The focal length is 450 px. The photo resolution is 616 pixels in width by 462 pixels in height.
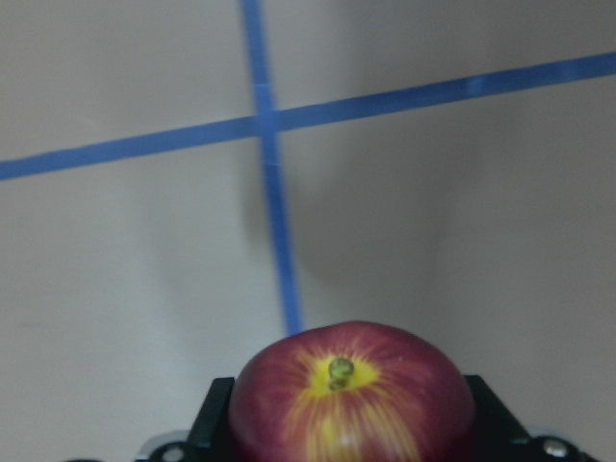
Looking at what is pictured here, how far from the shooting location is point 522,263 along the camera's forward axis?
9.15 inches

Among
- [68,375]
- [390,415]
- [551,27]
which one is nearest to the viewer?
[390,415]

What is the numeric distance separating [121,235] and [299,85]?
121 millimetres

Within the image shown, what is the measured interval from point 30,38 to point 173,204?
0.103 m

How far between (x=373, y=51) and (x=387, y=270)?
0.357 ft

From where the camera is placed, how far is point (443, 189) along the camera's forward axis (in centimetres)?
22.5

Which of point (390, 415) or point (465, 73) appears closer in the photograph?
point (390, 415)

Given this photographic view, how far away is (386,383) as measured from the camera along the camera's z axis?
129mm

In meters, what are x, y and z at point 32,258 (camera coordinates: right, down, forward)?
(-0.150, 0.014, 0.240)

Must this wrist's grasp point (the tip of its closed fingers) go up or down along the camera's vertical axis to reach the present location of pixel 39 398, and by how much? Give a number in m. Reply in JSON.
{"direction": "down", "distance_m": 0.039}

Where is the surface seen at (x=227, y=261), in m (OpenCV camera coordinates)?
(-0.044, 0.015, 0.237)

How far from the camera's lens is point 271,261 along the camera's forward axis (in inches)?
9.29

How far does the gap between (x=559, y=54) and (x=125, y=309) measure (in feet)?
0.832

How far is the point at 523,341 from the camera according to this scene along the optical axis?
0.794ft

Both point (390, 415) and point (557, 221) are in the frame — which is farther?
point (557, 221)

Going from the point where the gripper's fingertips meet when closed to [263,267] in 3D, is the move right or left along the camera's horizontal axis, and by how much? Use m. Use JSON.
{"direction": "left", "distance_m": 0.038}

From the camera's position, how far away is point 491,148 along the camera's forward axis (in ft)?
0.721

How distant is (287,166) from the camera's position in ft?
0.736

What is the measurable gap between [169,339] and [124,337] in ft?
0.083

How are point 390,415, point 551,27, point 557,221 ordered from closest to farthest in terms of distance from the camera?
point 390,415, point 551,27, point 557,221

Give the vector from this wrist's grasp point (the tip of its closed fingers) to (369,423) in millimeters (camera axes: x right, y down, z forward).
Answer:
(3, -7, -41)

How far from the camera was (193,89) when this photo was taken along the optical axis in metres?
0.215

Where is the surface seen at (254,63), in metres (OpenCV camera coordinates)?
(-0.027, -0.081, 0.212)

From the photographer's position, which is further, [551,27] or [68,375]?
[68,375]

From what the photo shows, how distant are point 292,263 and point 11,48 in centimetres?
17.2

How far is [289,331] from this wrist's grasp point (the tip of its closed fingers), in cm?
8.7

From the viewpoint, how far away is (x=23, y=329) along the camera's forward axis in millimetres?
249
